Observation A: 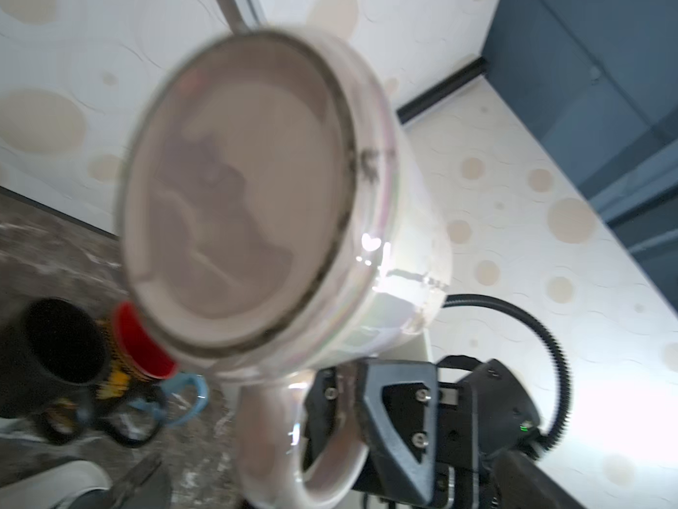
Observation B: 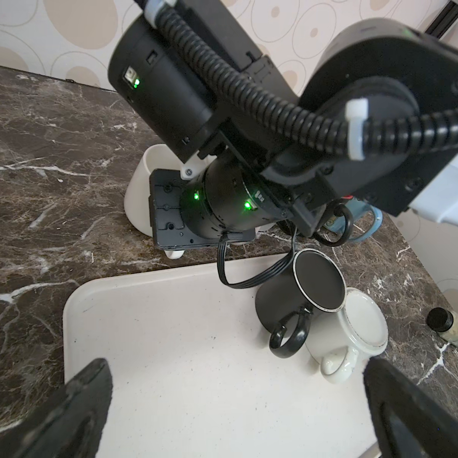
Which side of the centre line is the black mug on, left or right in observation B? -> right
